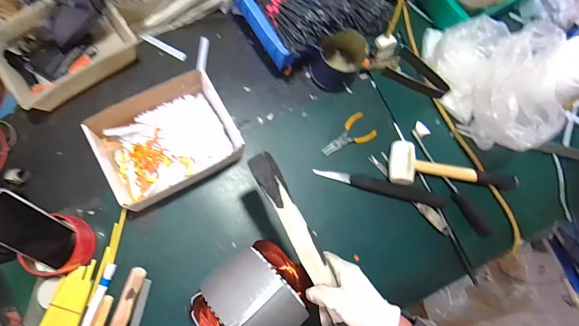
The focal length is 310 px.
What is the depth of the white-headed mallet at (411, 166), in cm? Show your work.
Opposite edges: (388, 171), (516, 179)
Actual span parallel to the image plane ≈ 26.3 cm
Span in pixels = √((516 − 388)² + (179 − 171)²) = 128 px
Distance = focal length × actual span / span in pixels = 310 × 26.3 / 128 = 63.7 cm
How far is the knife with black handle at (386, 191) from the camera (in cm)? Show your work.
Opposite edges: (312, 170), (445, 203)
Actual span parallel to the image plane ≈ 27.8 cm
Span in pixels = √((445 − 312)² + (203 − 170)²) = 137 px
Distance = focal length × actual span / span in pixels = 310 × 27.8 / 137 = 62.9 cm
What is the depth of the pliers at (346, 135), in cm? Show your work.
Opposite edges: (321, 152), (376, 132)
Actual span parallel to the image plane ≈ 12.2 cm
Span in pixels = √((376 − 321)² + (152 − 132)²) = 59 px
Distance = focal length × actual span / span in pixels = 310 × 12.2 / 59 = 64.1 cm
